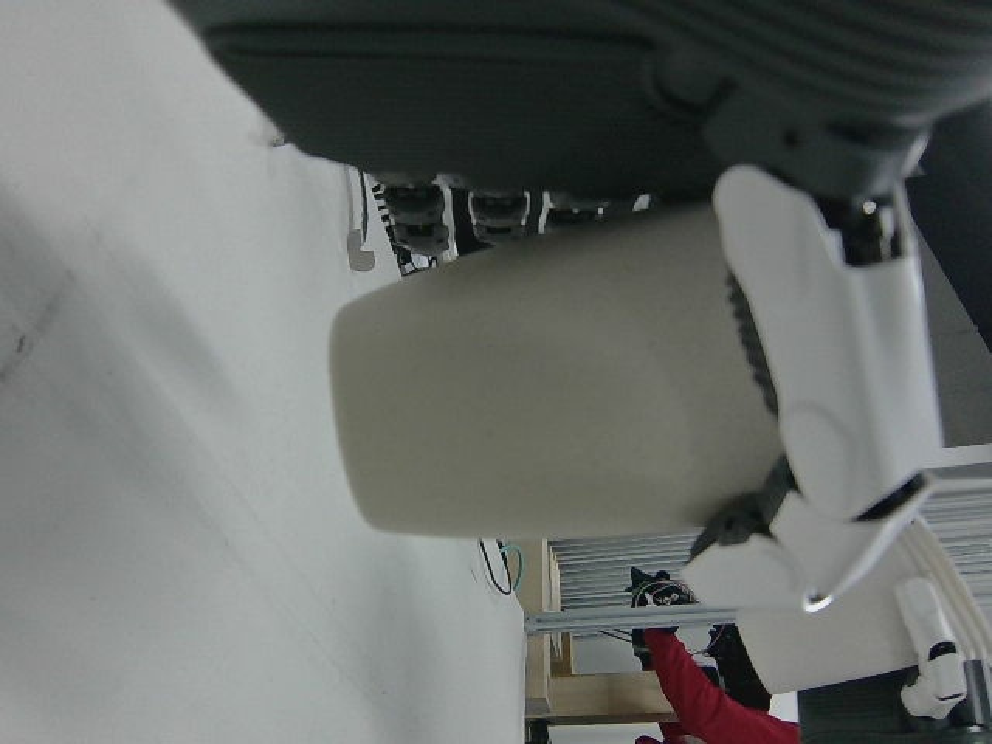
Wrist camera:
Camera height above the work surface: 20 centimeters
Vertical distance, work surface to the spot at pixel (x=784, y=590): 22 centimeters
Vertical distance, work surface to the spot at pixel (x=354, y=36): 18 centimeters
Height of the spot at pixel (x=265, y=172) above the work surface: 0 centimeters
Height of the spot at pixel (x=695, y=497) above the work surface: 21 centimeters
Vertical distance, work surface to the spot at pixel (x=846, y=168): 22 centimeters
